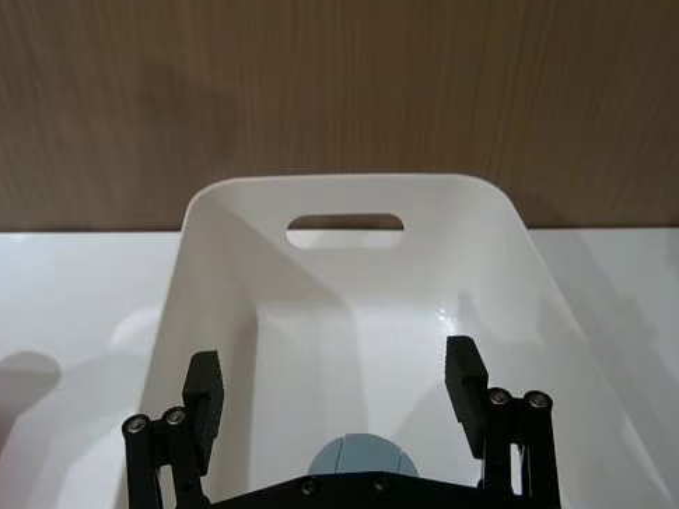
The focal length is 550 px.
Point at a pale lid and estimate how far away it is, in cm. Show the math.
Location: (361, 457)
Opposite edges: (317, 454), (408, 455)
Size in pixels = √((408 - 317)² + (455 - 454)²) = 91 px
True size ≈ 4.1 cm
Distance from the camera = focal length · true size / size in pixels = 550 · 4.1 / 91 = 24.8 cm
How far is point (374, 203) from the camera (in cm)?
36.2
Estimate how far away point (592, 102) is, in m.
0.42
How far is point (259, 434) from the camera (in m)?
0.34
